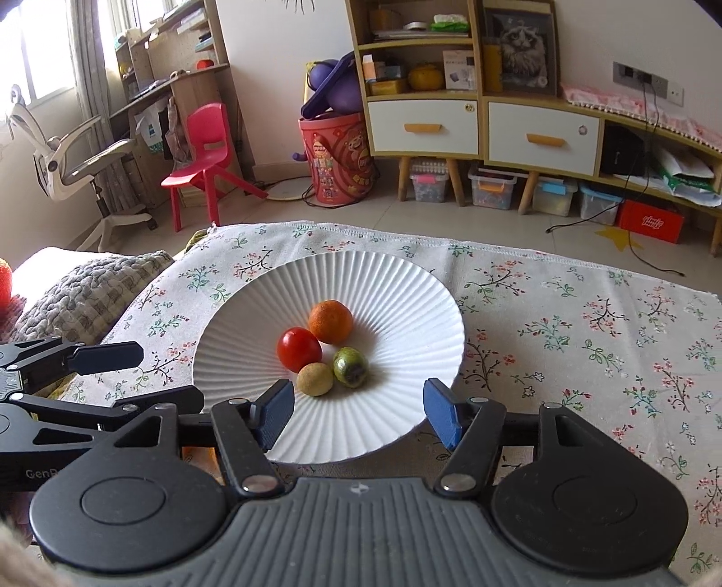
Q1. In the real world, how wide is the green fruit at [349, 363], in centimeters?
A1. 2.9 centimeters.

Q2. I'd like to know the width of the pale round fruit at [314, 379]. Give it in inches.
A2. 1.0 inches.

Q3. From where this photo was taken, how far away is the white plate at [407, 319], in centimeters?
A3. 26.8 centimeters.

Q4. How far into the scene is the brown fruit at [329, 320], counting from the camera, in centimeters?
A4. 26.5 centimeters.

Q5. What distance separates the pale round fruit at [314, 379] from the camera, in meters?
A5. 0.234 meters.

